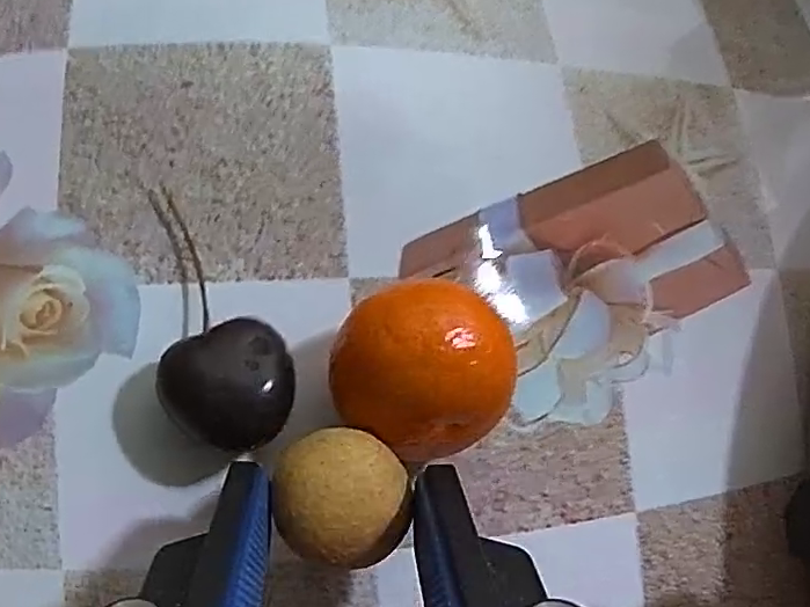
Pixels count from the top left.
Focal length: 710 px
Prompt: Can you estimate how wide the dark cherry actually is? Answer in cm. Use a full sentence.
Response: Side to side, the width of the dark cherry is about 2.6 centimetres.

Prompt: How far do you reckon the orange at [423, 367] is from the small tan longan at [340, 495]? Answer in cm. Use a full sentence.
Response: Between the orange and the small tan longan, the distance is 2.7 centimetres.

